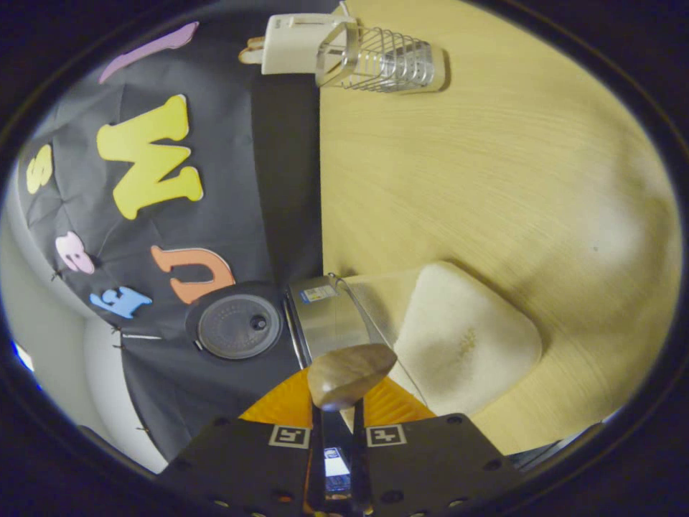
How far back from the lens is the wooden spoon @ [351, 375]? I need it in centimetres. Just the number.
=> 9.3
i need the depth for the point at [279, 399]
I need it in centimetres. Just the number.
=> 9.1
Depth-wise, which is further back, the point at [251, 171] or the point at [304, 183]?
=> point at [304, 183]
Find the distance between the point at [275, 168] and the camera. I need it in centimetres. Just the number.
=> 58.4
